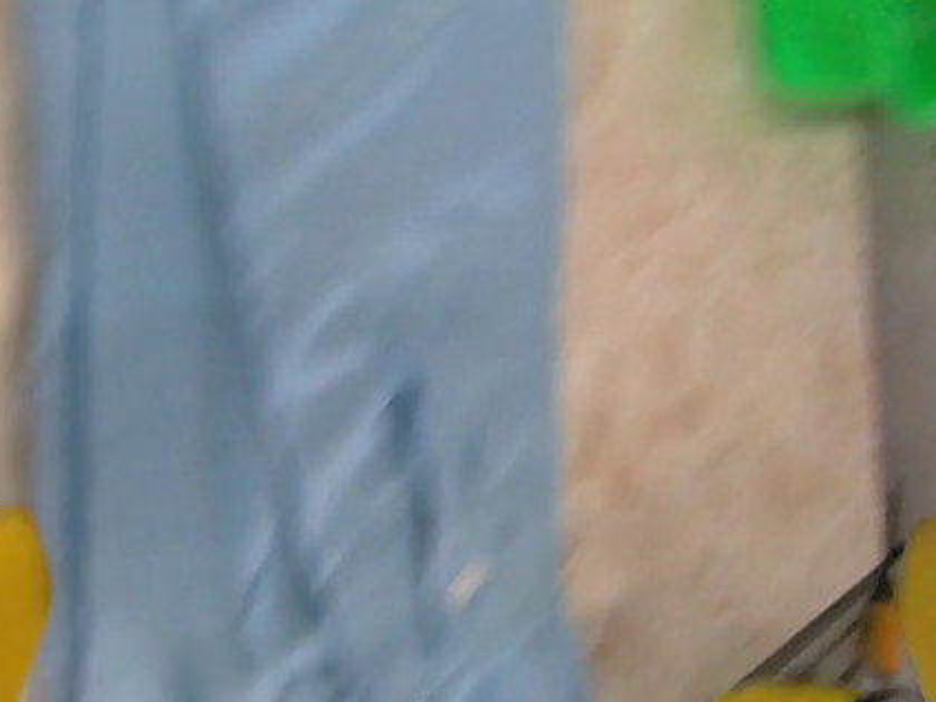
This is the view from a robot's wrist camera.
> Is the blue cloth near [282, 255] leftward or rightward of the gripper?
From what I can see, left.
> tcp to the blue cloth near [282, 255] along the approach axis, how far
Estimated 20.2 centimeters.
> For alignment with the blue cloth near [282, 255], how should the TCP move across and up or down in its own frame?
It's 6.6 centimeters to the left and 6.8 centimeters down.
